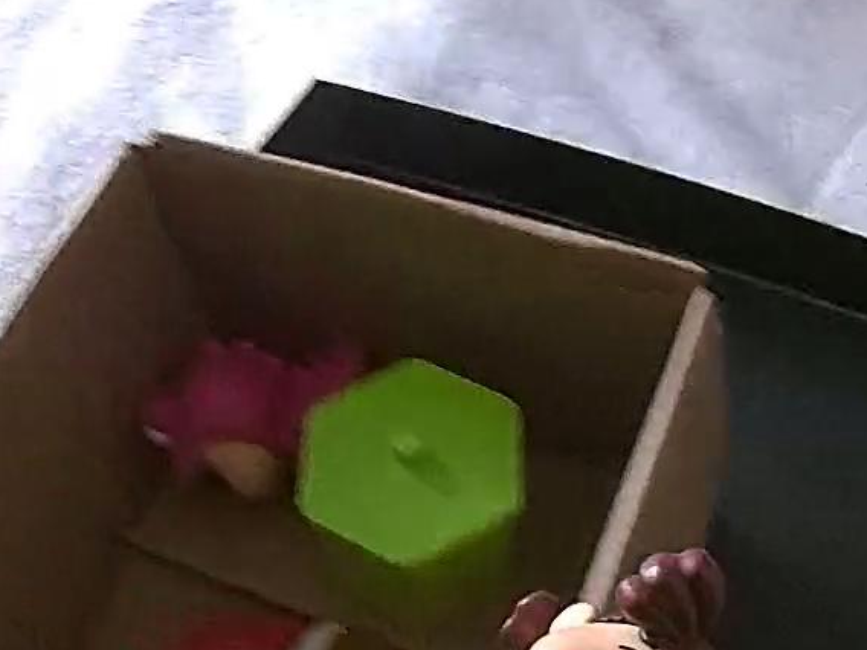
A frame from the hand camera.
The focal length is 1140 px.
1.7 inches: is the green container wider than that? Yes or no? Yes
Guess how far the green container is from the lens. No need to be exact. 11 inches
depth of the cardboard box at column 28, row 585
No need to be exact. 11 inches
